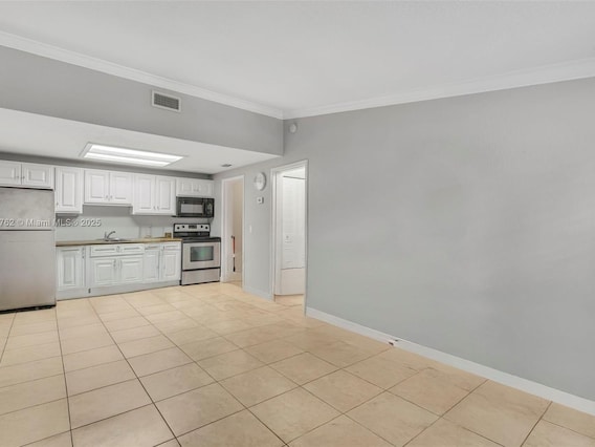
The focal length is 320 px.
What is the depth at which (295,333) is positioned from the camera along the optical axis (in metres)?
3.75

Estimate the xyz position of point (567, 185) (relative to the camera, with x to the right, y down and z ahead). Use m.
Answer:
(2.04, -0.29, 2.37)

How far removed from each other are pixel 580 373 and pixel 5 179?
6.81 m

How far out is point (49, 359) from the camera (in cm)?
302

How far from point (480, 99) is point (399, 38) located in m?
1.00

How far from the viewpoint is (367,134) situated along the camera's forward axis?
3644 mm

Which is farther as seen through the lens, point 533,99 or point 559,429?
point 533,99

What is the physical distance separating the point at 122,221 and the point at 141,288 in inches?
51.4

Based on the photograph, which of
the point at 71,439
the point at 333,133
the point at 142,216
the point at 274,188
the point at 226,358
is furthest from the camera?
the point at 142,216

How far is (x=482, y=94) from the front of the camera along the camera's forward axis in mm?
2787

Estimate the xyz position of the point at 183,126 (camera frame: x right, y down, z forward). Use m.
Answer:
(-1.31, -1.12, 3.68)

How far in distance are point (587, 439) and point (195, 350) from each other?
3122mm

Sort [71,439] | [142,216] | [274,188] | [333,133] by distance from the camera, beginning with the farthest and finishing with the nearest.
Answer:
[142,216] > [274,188] > [333,133] > [71,439]

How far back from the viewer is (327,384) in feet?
8.52

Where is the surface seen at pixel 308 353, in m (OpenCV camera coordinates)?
(0.11, 1.31, 3.20)

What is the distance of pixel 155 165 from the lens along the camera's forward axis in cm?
558

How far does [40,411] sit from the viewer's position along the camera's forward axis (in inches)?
86.6

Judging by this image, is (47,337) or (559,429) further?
(47,337)

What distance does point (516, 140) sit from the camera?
258 centimetres

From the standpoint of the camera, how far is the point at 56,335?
143 inches

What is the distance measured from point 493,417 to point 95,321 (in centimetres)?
440

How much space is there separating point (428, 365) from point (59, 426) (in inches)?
114
